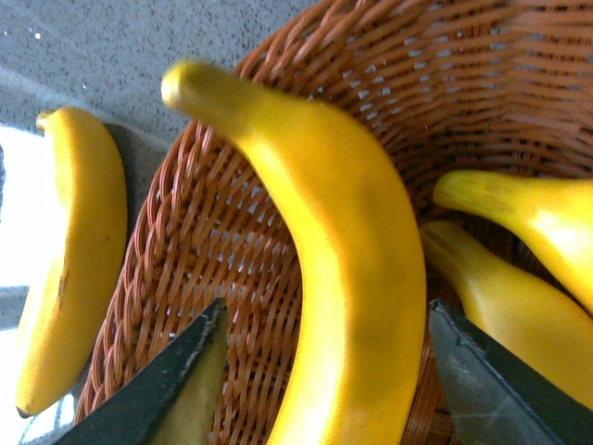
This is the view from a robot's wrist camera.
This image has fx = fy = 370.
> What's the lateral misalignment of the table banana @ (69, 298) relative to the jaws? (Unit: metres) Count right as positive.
-0.129
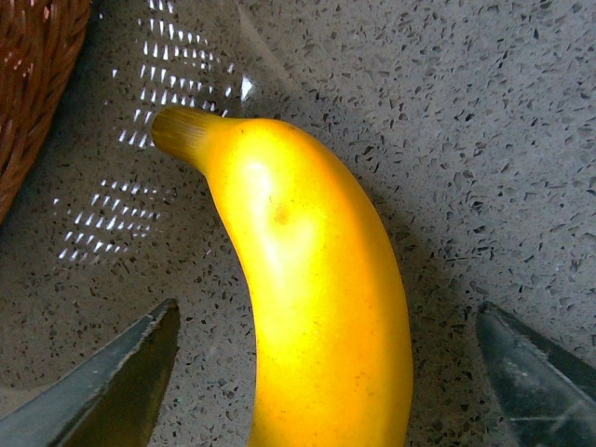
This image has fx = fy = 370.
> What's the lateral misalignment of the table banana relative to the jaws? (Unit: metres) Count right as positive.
-0.006
